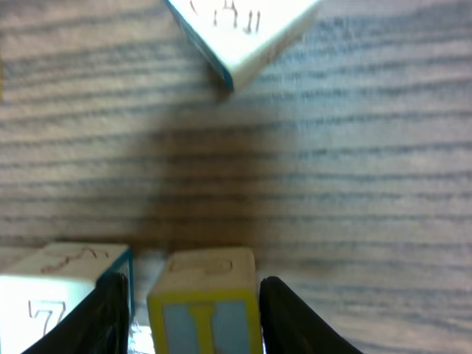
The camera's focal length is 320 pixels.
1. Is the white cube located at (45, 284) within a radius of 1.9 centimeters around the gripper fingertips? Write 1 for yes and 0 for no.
0
